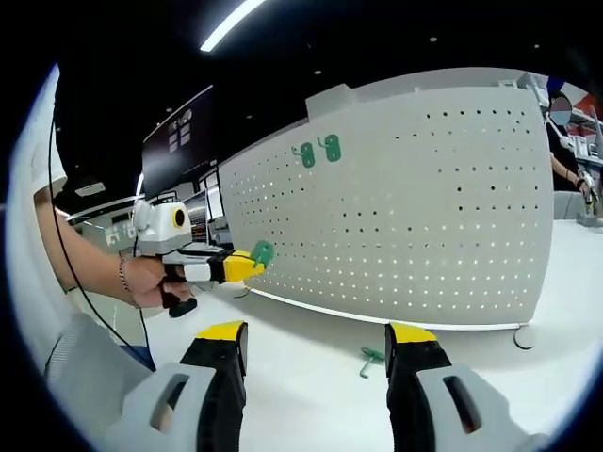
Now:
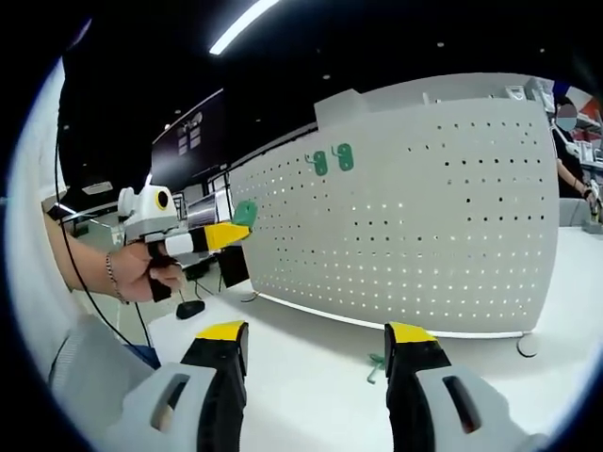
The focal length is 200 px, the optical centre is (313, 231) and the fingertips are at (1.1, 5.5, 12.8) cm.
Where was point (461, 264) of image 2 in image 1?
[453, 254]
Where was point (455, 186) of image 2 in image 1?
[445, 175]
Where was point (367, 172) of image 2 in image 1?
[356, 163]
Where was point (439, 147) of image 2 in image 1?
[428, 135]
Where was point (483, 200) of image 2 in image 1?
[475, 188]
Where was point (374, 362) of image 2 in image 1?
[366, 355]
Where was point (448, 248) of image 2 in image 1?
[440, 238]
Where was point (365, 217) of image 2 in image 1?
[353, 209]
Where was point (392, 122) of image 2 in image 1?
[379, 112]
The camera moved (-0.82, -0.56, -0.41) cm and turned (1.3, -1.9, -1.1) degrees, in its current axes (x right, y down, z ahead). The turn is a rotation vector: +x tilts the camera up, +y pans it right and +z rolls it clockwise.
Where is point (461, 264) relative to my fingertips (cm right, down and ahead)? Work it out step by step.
In image 1: (453, 254)
Lens distortion: too large to triangulate
Depth ≈ 23.0 cm
Right of the camera ≈ 21.6 cm
Down from the camera ≈ 4.8 cm
Offset = (right, down, depth) − fingertips = (21.6, 4.8, 23.0) − (1.1, 5.5, 12.8) = (20.5, -0.7, 10.2) cm
Between the fingers? no
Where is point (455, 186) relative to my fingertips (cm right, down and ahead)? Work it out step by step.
In image 1: (445, 175)
Lens distortion: too large to triangulate
Depth ≈ 21.6 cm
Right of the camera ≈ 19.3 cm
Down from the camera ≈ -6.0 cm
Offset = (right, down, depth) − fingertips = (19.3, -6.0, 21.6) − (1.1, 5.5, 12.8) = (18.2, -11.5, 8.8) cm
Between the fingers? no
